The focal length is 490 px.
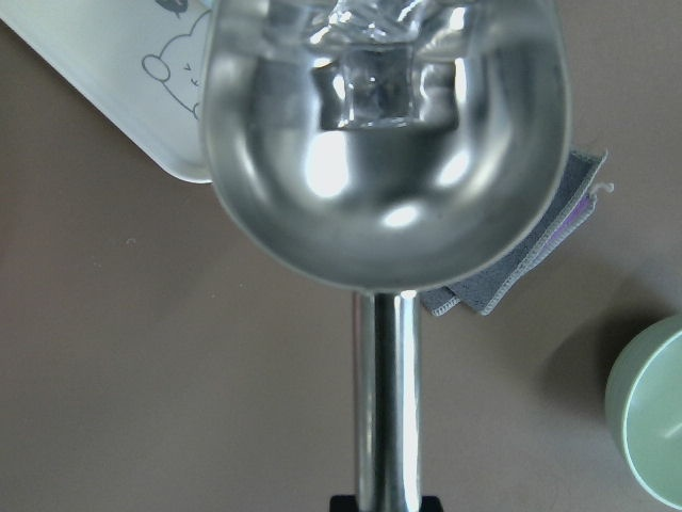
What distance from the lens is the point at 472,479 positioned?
0.366 meters

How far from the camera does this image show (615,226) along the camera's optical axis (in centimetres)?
34.2

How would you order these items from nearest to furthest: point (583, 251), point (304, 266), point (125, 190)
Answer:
point (304, 266) < point (125, 190) < point (583, 251)

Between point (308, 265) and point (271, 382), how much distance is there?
24.8cm

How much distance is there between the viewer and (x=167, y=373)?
34.1 cm

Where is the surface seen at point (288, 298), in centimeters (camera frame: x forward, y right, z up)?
(33.8, -3.7, -3.0)

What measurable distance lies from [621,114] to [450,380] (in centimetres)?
21.6

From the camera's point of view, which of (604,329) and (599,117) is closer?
(599,117)

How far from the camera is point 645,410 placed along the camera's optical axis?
0.346 metres

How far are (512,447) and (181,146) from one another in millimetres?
314

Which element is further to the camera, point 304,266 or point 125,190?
point 125,190

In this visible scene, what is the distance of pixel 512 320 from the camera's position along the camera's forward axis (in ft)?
1.143

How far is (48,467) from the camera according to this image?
347mm

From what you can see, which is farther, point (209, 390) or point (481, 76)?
point (209, 390)

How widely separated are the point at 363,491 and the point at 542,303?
278mm

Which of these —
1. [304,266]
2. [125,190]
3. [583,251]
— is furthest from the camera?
[583,251]

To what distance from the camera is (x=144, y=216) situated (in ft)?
1.064

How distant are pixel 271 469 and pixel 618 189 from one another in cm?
31.4

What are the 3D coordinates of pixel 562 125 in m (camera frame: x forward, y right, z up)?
(0.161, 0.072, 0.042)

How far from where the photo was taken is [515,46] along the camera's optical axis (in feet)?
0.406

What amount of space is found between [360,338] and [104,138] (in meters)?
0.276

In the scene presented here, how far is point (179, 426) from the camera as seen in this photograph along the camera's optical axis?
0.347 metres

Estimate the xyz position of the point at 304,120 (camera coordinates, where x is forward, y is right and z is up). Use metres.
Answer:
(0.121, -0.009, 0.033)
